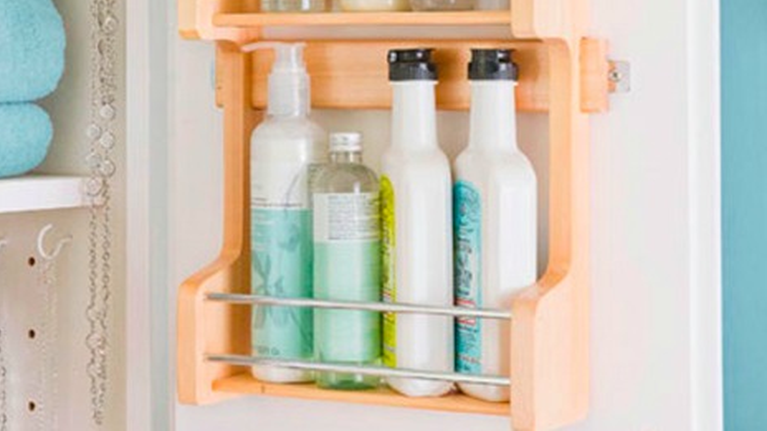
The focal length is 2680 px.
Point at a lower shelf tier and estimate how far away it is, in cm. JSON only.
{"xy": [359, 397], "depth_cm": 166.7}
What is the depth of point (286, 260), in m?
1.705
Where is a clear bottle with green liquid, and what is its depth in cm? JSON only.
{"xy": [347, 263], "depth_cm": 167.8}
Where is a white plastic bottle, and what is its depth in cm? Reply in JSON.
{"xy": [493, 222], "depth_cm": 164.1}
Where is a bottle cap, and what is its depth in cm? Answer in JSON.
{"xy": [286, 80], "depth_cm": 170.8}
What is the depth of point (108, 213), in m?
1.833
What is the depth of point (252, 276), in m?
1.727
